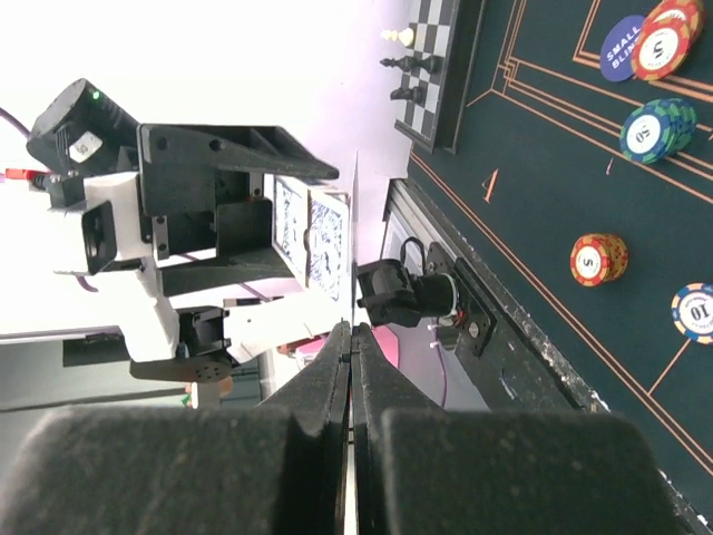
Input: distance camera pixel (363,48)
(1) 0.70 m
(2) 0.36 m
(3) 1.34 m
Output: (1)
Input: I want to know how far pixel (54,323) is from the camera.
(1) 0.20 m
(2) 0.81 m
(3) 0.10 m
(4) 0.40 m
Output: (2)
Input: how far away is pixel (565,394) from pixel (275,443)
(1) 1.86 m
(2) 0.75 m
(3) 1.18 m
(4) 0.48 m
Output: (4)
